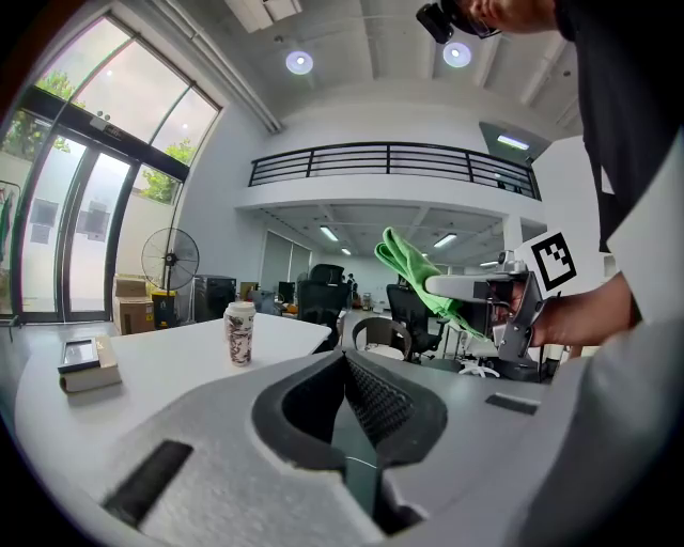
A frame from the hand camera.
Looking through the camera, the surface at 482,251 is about fifteen feet away.
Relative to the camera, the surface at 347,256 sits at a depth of twenty-two feet.
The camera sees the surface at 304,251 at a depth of twenty-two feet.
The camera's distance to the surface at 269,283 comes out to sixteen feet.
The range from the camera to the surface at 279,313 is five feet.
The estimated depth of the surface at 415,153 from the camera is eight feet.
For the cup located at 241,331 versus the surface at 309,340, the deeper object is the surface at 309,340.
